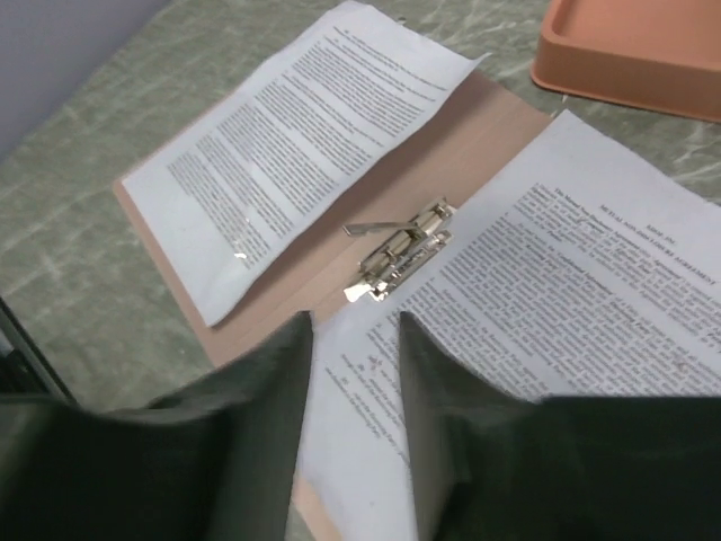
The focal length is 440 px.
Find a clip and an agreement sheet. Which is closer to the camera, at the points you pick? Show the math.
Clip: at (421, 237), depth: about 31.3 cm
Agreement sheet: at (231, 191), depth: about 38.6 cm
Depths: 31.3 < 38.6
Closer to the camera: clip
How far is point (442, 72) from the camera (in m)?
0.374
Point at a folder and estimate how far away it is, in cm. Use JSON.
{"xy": [414, 188], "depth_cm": 33.5}
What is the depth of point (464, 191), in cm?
32.3
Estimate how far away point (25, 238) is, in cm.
43.8
